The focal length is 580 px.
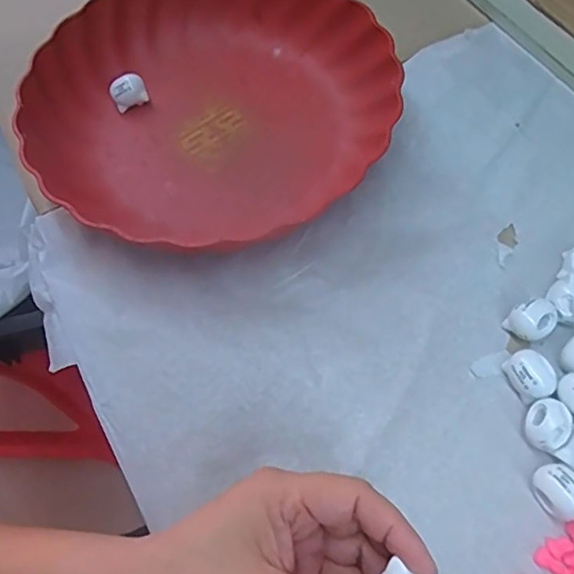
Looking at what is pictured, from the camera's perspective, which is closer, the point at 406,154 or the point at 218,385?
the point at 218,385

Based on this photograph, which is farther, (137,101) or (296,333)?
(137,101)

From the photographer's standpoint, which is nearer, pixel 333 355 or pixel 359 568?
pixel 359 568

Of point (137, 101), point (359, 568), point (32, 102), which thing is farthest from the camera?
point (137, 101)

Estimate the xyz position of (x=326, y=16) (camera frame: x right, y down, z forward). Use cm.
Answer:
(2.9, -19.9, 41.8)

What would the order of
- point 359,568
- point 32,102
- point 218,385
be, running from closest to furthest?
point 359,568 < point 218,385 < point 32,102

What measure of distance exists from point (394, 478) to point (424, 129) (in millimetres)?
231

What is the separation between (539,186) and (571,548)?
21.3 cm

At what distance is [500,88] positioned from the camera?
16.14 inches

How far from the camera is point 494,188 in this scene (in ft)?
1.246

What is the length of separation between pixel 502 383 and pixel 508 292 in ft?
0.178

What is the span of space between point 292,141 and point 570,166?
0.604 feet

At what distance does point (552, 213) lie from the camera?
36.9 cm

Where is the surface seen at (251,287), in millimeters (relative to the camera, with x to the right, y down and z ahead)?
(-21, 0, 349)

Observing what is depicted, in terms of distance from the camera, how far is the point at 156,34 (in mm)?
444

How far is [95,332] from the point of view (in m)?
0.323

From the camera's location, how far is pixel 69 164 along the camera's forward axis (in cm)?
37.4

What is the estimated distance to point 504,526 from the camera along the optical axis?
0.291m

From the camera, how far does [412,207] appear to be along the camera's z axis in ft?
1.219

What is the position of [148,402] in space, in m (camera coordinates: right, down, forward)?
(-0.075, 0.062, 0.311)

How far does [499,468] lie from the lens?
11.95 inches

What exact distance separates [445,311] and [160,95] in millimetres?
264

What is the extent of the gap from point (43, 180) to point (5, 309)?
266 mm
